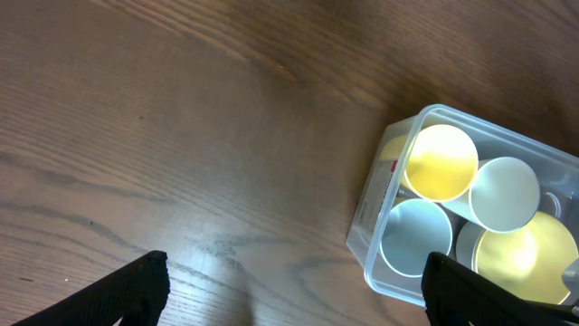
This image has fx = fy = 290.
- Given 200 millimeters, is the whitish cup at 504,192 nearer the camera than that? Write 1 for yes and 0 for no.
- 0
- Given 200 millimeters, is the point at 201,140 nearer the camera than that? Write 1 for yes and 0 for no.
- 0
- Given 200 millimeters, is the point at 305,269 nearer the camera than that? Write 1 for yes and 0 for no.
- 0
